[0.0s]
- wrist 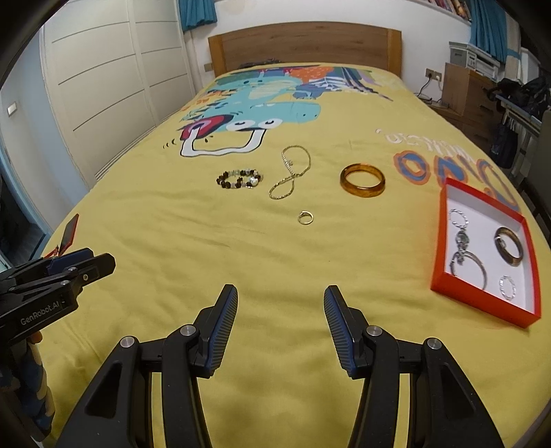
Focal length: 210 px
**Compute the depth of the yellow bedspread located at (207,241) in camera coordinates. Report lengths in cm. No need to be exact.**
28 centimetres

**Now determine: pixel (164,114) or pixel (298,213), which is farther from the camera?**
Pixel (164,114)

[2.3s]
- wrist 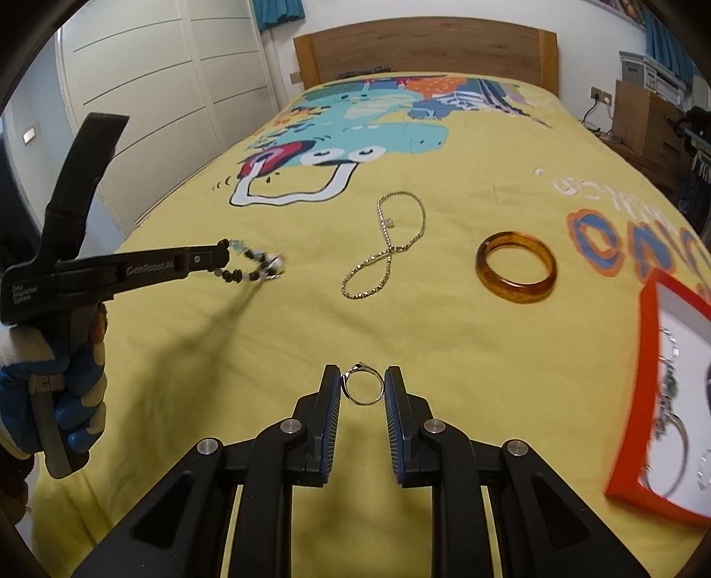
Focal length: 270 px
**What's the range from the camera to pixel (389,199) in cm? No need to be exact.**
31 centimetres

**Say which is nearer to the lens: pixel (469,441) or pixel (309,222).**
Pixel (469,441)

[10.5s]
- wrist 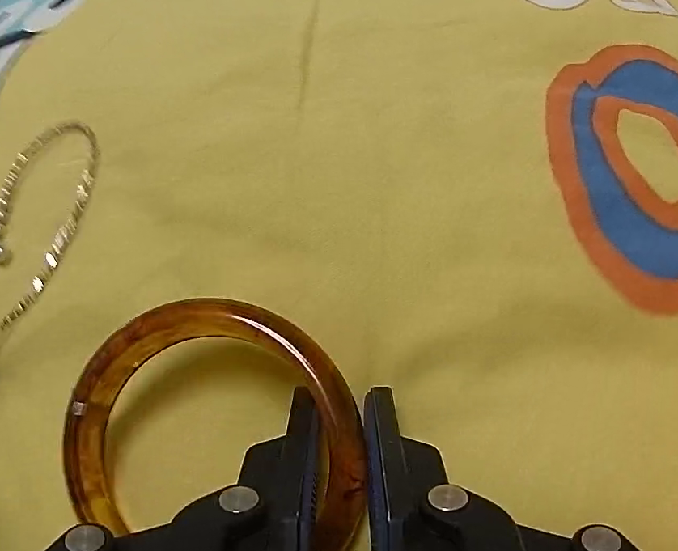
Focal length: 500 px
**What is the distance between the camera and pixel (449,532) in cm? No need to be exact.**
7 centimetres

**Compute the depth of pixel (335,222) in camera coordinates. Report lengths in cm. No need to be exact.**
14 centimetres

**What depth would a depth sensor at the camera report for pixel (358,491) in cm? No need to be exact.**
10 centimetres

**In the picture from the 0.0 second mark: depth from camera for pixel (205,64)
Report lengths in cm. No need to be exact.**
139 centimetres

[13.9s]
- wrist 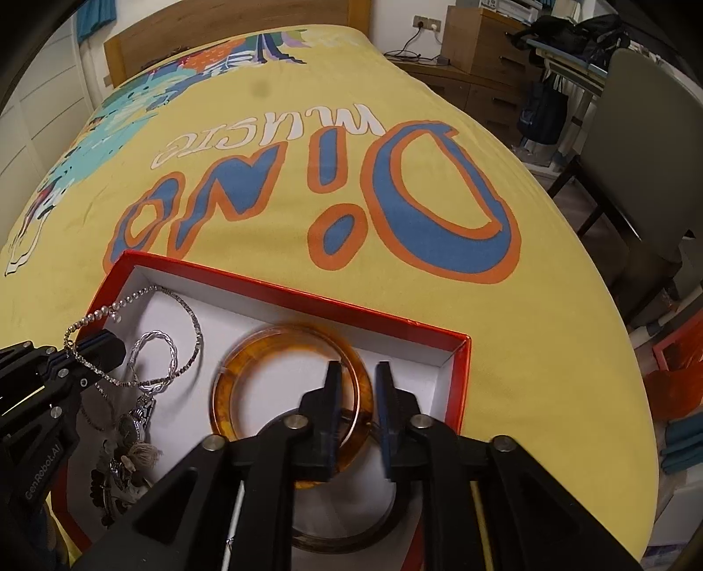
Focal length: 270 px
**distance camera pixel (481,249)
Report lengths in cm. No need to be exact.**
17 centimetres

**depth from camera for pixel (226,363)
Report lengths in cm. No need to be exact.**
12 centimetres

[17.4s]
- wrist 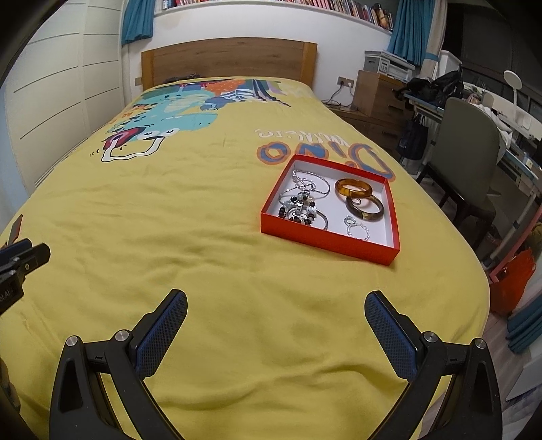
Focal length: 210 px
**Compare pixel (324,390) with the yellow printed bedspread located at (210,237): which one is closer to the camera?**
Pixel (324,390)

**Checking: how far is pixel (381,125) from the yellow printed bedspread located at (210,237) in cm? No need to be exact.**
184 centimetres

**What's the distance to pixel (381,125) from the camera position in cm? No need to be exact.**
150 centimetres

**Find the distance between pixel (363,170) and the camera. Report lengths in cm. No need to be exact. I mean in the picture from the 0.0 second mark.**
34 centimetres

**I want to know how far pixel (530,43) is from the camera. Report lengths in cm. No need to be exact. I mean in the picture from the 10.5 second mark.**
18 centimetres

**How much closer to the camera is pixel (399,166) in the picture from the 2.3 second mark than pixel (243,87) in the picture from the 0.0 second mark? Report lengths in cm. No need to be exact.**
64 centimetres

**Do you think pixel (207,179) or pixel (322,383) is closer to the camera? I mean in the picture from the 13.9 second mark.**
Pixel (322,383)

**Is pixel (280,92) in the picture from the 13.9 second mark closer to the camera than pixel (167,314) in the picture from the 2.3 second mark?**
No

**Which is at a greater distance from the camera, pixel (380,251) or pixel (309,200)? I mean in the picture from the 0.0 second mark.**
Pixel (309,200)

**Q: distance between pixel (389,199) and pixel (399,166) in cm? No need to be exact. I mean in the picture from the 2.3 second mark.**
10 centimetres

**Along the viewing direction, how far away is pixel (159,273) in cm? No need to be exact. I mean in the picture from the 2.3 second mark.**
11 centimetres

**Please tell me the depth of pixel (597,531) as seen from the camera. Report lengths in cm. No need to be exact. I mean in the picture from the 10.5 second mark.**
7 centimetres

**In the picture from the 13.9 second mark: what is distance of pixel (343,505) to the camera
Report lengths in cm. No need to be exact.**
10 centimetres

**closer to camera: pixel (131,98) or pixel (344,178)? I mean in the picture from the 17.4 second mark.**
Pixel (344,178)

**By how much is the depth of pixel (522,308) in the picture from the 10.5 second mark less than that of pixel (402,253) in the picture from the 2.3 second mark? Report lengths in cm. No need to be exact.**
12 centimetres

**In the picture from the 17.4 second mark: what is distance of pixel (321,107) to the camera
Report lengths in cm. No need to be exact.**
110 centimetres

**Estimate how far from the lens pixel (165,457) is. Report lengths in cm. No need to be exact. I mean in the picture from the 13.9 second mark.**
10 centimetres

